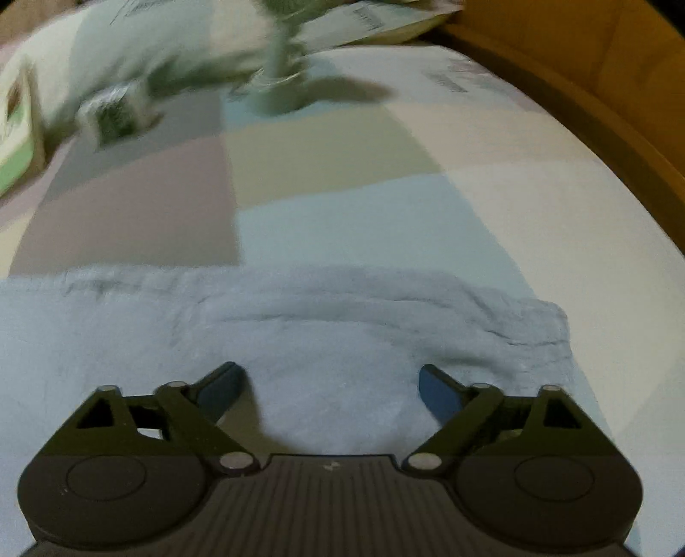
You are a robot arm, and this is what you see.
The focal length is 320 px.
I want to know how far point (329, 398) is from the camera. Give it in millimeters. 136 mm.
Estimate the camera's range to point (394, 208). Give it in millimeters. 204 mm.
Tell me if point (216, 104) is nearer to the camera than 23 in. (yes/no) Yes.
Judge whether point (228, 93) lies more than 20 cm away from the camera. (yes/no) Yes.
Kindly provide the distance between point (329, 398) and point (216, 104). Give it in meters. 0.339 m.
